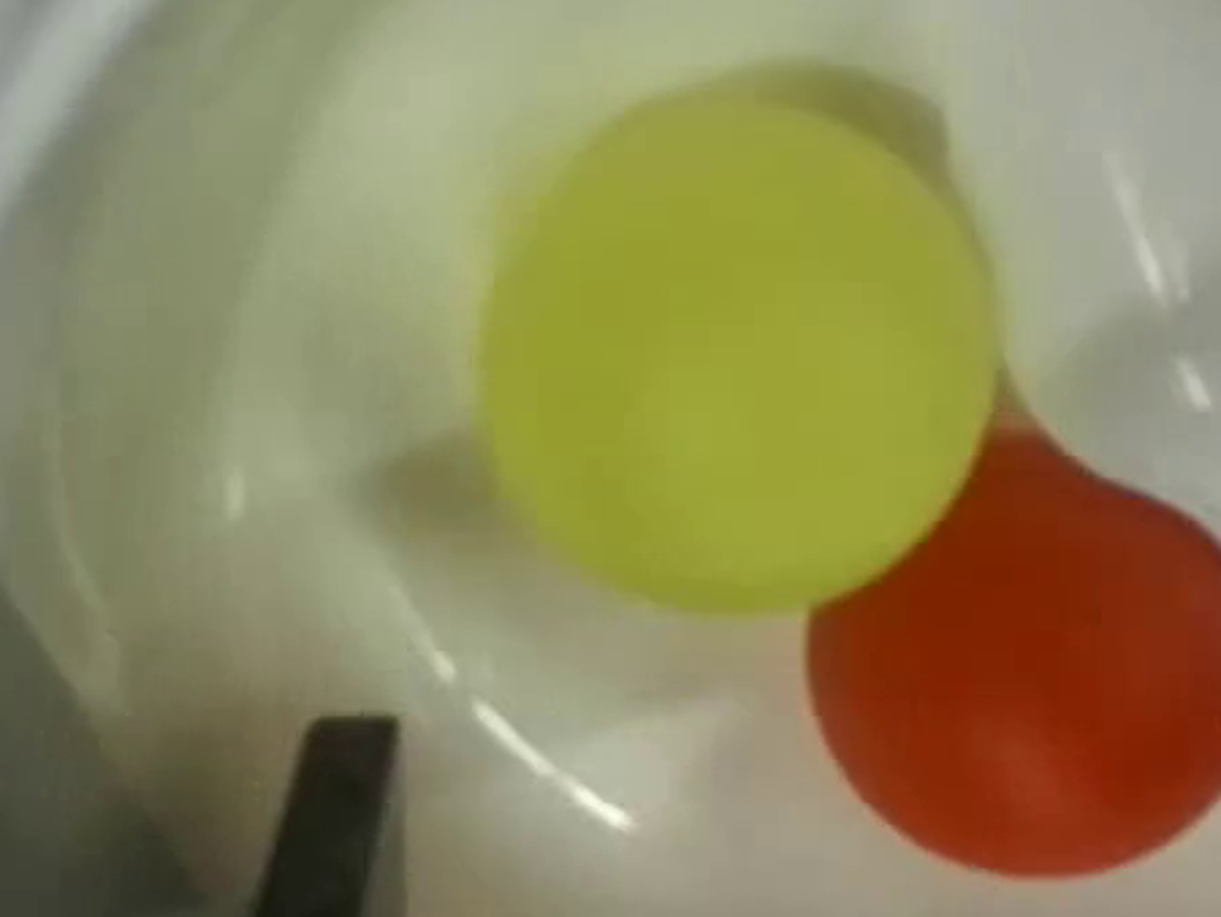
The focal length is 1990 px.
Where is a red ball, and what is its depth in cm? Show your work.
Position in the image: (1037, 679)
Edges: (895, 826), (1199, 523)
Apparent span = sqrt((1199 - 895)**2 + (826 - 523)**2) = 429 px
True span ~ 3.7 cm
Distance = focal length * true span / apparent span = 1990 * 3.7 / 429 = 17.2 cm
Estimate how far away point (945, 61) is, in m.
0.168
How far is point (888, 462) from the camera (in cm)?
16.5
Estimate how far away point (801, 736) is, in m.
0.211
